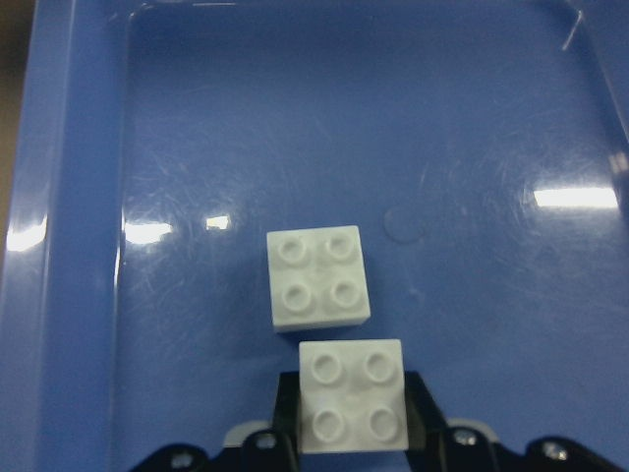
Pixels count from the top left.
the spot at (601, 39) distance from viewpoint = 21.6 centimetres
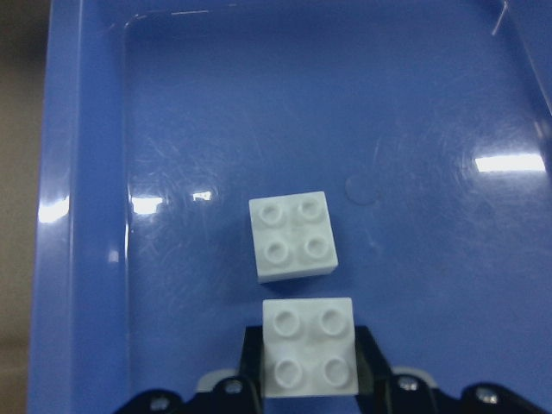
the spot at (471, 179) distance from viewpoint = 19.6 centimetres
